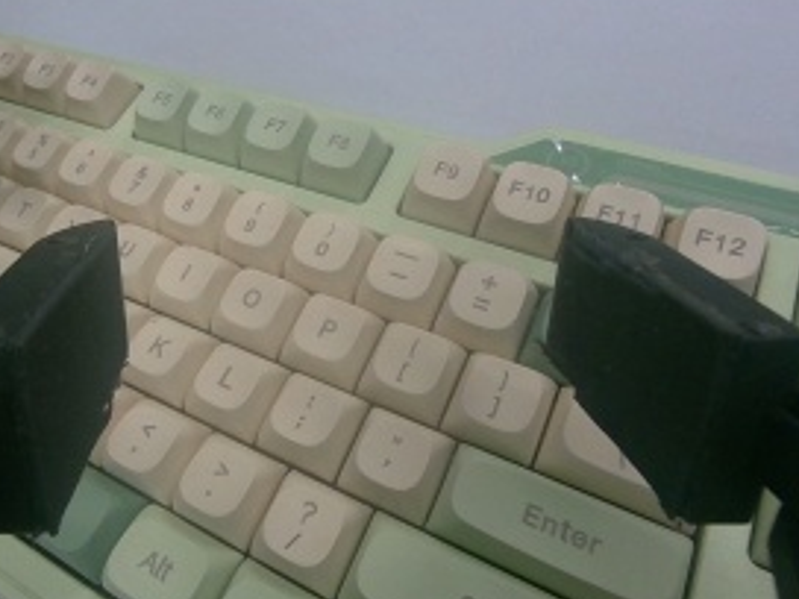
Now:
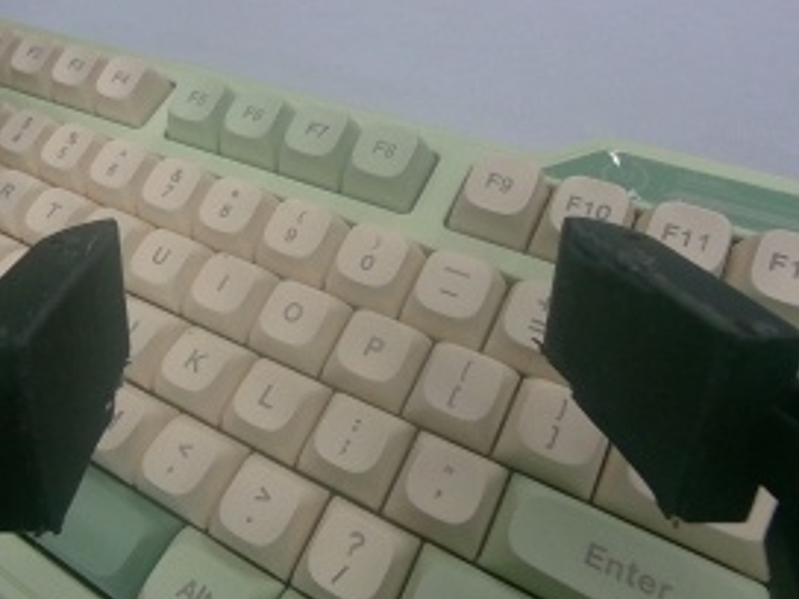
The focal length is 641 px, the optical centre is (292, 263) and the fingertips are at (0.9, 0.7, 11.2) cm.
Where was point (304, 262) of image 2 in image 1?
[262, 251]
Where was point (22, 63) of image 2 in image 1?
out of view
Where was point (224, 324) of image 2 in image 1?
[188, 312]
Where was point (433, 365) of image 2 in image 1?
[384, 344]
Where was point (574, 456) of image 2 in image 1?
[513, 424]
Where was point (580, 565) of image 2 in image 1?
[518, 524]
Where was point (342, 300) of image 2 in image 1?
[298, 286]
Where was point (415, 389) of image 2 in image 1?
[367, 367]
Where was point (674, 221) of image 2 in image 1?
[608, 202]
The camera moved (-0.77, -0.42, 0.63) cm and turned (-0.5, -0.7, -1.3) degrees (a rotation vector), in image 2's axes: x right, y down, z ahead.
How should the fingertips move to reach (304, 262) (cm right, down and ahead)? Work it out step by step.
Match in image 1: (262, 251)
Lens distortion: small
Corrected for the turn = (262, 251) rotated by (0.5, 0.7, 1.3) degrees = (270, 245)
Disparity in x = 270 - 304 = -34 px
Pixels from centre = 270 - 292 = -22 px
Depth = (focal length * move right - pixels from centre * move ahead) / disparity = (641 * (-0.77) - (-22) * 0.63) / (-34) = (-493.57 - (-13.86)) / (-34) = -479.71 / (-34) = 14.1 cm
Right of the camera = (x - centre x) * depth / focal length = (304 - 292) * 14.1 / 641 = 0.3 cm
Down from the camera = (y - centre y) * depth / focal length = (262 - 263) * 14.1 / 641 = 0.0 cm
Offset = (right, down, depth) - fingertips = (0.3, 0.0, 14.1) - (0.9, 0.7, 11.2) = (-0.6, -0.7, 2.9) cm
Would closing now pinch that exact spot? no
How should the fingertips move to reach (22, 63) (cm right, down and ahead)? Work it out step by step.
Match in image 1: out of view, so can't triangulate
Depth ~ 20.2 cm
Right of the camera = (x - centre x) * depth / focal length = (22 - 292) * 20.2 / 641 = -8.5 cm
Down from the camera = (y - centre y) * depth / focal length = (63 - 263) * 20.2 / 641 = -6.3 cm
Offset = (right, down, depth) - fingertips = (-8.5, -6.3, 20.2) - (0.9, 0.7, 11.2) = (-9.4, -7.0, 9.0) cm
Would closing now pinch that exact spot? no
